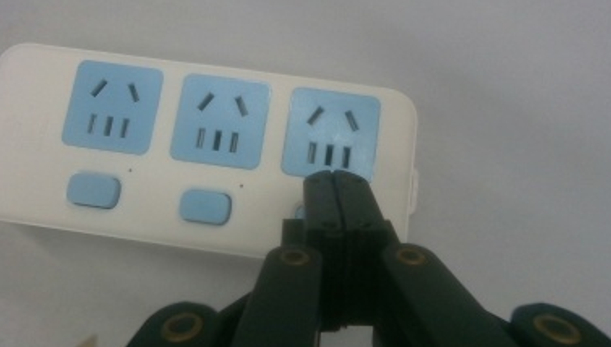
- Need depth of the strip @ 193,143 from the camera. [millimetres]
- 132 millimetres
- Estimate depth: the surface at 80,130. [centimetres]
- 13.2 centimetres
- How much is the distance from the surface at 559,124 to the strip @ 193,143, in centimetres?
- 16.6 centimetres
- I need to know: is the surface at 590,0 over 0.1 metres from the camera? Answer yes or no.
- Yes
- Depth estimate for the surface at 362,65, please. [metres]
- 0.168 metres
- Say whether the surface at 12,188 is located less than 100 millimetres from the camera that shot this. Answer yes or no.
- No
